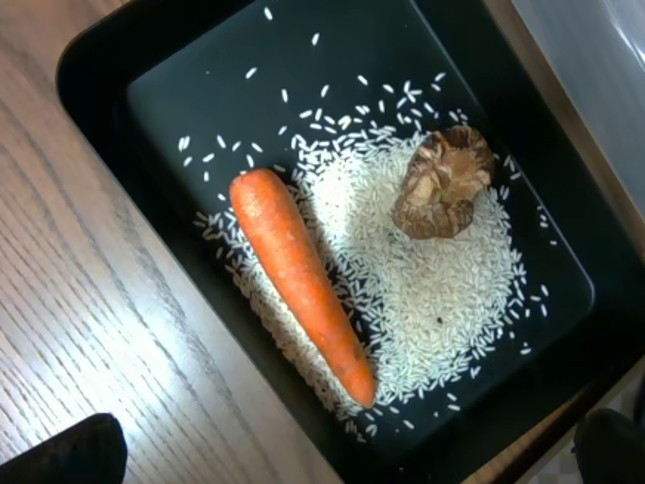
<question>If the photo were mistakenly rotated 180 degrees and then flipped top-to-bottom, which side of centre would the black tray at (153, 86) be on, left or right? Answer in JSON.</question>
<answer>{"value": "right"}</answer>
<question>If the black tray at (153, 86) gets towed away from the middle of the image, which side goes last, right or left? Answer in JSON.</question>
<answer>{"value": "right"}</answer>
